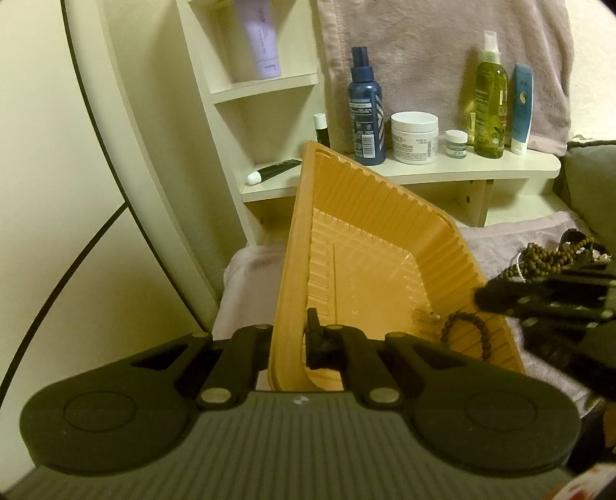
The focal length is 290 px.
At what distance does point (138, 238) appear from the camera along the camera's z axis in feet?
1.390

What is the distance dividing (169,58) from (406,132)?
13.27 inches

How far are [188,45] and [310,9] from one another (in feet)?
0.527

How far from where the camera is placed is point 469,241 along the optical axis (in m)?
0.331

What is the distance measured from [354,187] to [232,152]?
0.151 meters

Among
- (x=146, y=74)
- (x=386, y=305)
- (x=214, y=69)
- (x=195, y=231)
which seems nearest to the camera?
(x=386, y=305)

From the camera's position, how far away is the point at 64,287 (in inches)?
10.44

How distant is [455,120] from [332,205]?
225 millimetres

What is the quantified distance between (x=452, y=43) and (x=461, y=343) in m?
0.359

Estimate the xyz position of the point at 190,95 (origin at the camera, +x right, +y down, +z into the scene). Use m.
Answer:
(-0.158, -0.212, 0.348)

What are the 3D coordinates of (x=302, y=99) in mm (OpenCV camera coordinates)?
(2, -194, 350)

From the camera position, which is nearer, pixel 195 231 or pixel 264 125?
pixel 264 125

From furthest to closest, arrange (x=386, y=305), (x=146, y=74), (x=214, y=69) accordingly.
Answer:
(x=146, y=74) → (x=214, y=69) → (x=386, y=305)

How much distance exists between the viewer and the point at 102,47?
0.838ft

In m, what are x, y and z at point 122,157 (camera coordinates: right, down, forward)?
(-0.272, -0.131, 0.359)

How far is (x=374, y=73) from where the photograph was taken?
0.306 m

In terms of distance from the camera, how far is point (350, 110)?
1.018 ft

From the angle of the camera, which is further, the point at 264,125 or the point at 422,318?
the point at 264,125

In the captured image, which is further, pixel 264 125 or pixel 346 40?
pixel 264 125

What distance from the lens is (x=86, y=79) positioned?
27.4cm

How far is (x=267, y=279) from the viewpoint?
0.353m

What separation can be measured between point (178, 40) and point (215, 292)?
48.6 centimetres

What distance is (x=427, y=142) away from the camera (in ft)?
1.002
